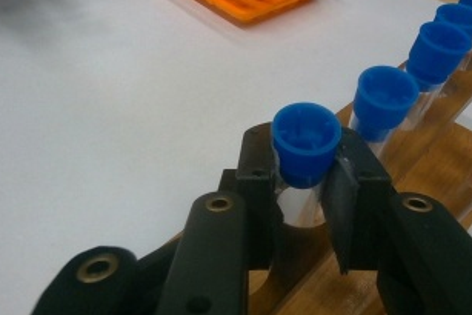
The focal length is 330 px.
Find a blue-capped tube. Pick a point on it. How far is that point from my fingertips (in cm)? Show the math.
Where the fingertips would meet: pixel (291, 160), depth ≈ 11.2 cm
Blue-capped tube: pixel (386, 88), depth ≈ 8.0 cm
Forward = object depth - fingertip depth = 8.0 - 11.2 = -3.2 cm
Right of the fingertips ≈ 2.0 cm
Down from the fingertips ≈ -2.0 cm
Straight-line distance = sqrt(forward^2 + right^2 + down^2) = sqrt((-3.2)^2 + 2.0^2 + (-2.0)^2) = 4.3 cm
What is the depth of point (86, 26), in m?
0.351
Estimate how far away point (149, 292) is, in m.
0.064
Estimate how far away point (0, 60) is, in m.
0.307
